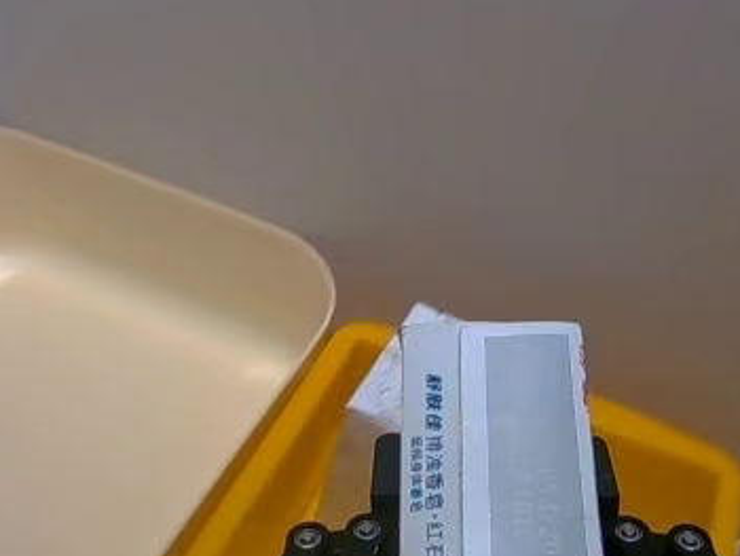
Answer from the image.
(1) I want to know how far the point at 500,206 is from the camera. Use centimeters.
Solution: About 33 cm.
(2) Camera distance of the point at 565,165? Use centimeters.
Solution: Its depth is about 31 cm.
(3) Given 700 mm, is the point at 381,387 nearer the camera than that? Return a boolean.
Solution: True
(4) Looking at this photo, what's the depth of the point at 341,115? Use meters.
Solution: Around 0.34 m.
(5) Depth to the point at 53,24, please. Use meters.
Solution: 0.39 m or so.
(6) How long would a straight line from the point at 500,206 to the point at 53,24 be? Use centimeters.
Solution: Approximately 22 cm.
